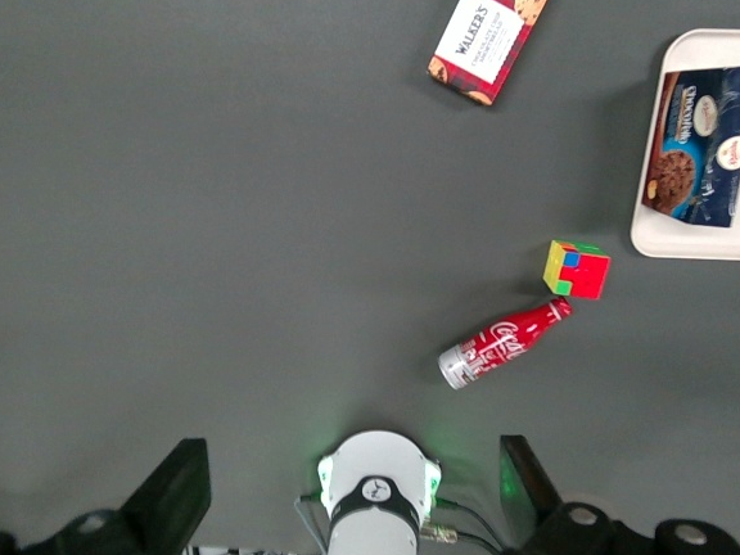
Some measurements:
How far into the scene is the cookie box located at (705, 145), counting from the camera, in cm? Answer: 47.9
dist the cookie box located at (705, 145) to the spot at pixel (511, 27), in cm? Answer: 23.1
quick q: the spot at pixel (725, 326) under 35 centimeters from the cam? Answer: no
